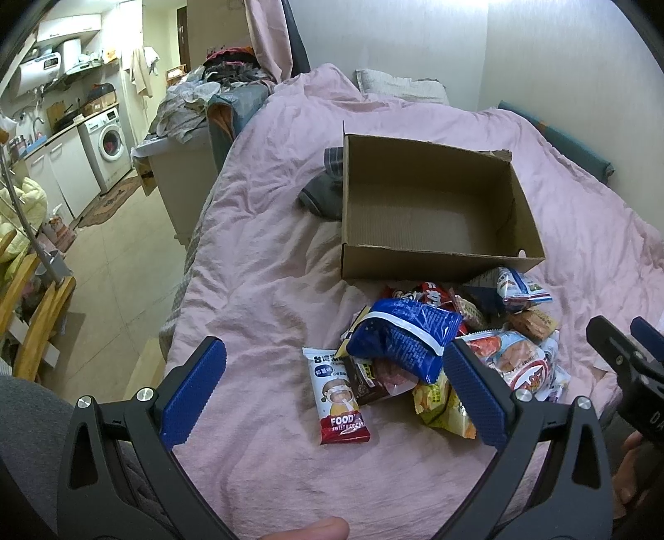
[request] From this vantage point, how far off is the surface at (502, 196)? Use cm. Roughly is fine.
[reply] Around 36 centimeters.
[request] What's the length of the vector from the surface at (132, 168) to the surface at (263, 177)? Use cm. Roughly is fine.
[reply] Around 279 centimeters.
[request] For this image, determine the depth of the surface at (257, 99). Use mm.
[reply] Around 578 millimeters.
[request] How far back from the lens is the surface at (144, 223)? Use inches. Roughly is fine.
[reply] Around 50 inches.
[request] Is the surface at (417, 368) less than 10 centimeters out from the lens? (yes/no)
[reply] No.
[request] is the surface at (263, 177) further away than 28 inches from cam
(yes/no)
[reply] No.
